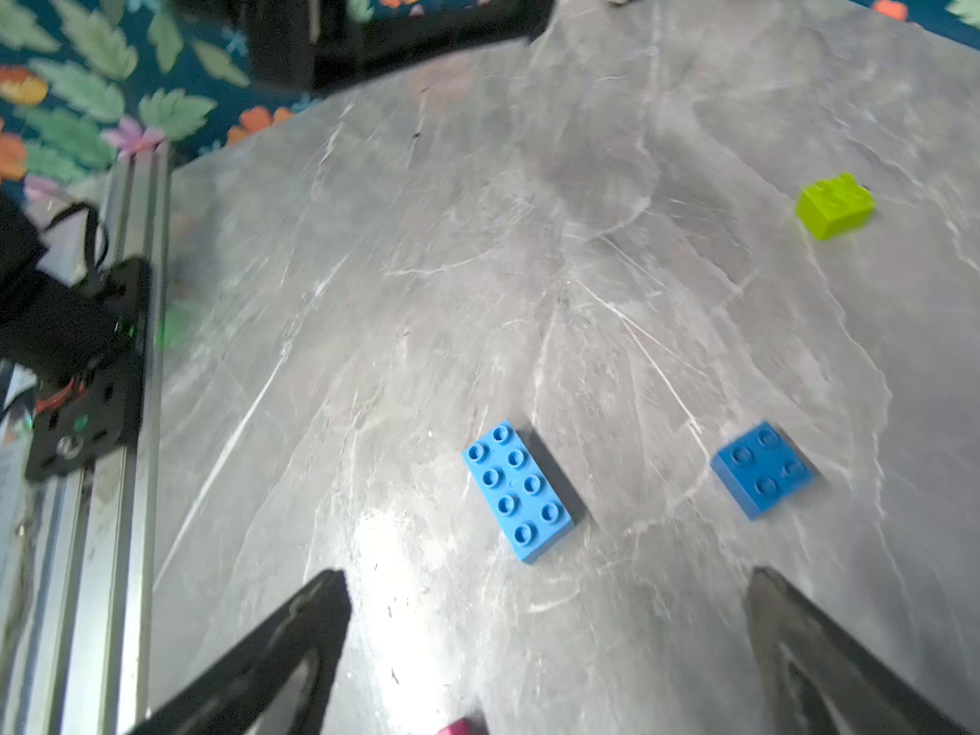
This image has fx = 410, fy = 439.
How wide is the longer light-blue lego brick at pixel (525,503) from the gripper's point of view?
0.031 m
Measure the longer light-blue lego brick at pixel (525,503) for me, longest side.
0.064 m
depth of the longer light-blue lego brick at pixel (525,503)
0.210 m
